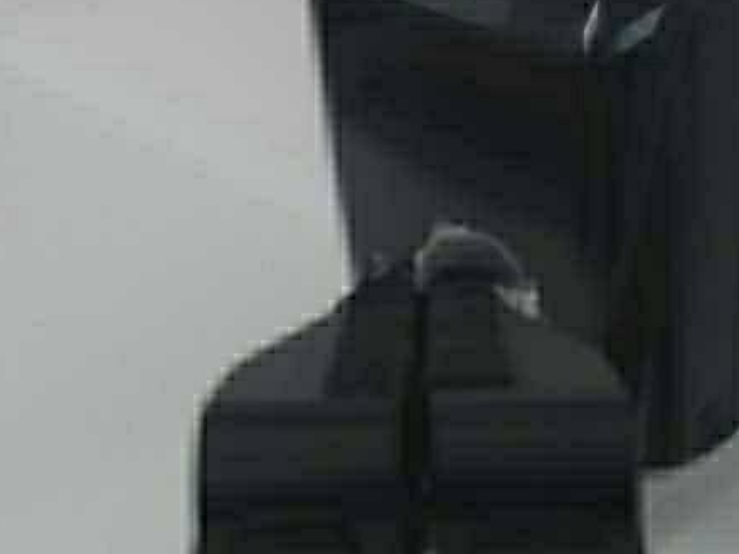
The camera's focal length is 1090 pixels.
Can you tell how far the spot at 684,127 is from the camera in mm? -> I'd say 512 millimeters.
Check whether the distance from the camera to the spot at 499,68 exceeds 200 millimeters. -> Yes
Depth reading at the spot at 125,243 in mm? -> 1179 millimeters, roughly.
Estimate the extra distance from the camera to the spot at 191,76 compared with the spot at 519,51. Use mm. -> That's about 587 millimeters.
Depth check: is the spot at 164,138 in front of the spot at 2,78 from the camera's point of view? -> Yes
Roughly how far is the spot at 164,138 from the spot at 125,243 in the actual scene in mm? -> Close to 129 millimeters.
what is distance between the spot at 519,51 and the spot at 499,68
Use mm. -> 13 millimeters or so.
